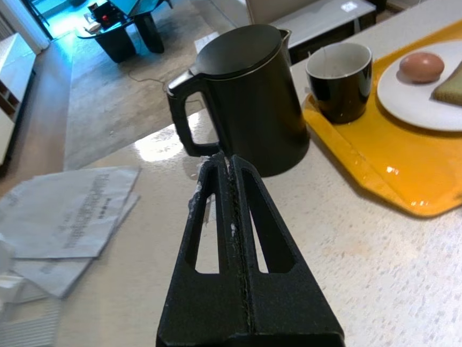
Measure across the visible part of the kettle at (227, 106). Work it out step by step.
Actual span: about 17.6 cm
Endpoints: (172, 118), (296, 93)
Span in the image = sqrt((296 - 172)^2 + (118 - 93)^2) = 126 px
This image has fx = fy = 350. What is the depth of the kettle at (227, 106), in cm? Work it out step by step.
Depth = focal length * actual span / span in the image = 350 * 17.6 / 126 = 48.9 cm
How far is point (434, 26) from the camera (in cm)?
61.9
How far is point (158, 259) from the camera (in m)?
0.516
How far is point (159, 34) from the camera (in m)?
3.275
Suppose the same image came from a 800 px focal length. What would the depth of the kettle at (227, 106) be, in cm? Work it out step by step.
Depth = focal length * actual span / span in the image = 800 * 17.6 / 126 = 111.7 cm
